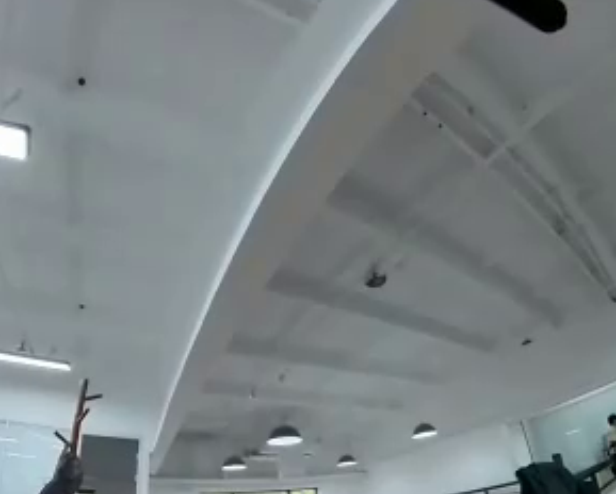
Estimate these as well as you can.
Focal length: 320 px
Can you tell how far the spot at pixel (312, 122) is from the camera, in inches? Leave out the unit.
39.1
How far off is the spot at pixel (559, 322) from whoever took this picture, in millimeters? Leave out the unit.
4511
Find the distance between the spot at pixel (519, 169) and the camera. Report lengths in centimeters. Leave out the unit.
228.8
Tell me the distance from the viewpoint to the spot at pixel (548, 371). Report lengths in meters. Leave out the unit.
4.441
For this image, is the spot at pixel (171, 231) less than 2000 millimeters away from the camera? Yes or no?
no
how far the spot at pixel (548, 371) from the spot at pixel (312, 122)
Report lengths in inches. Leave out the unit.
235.6
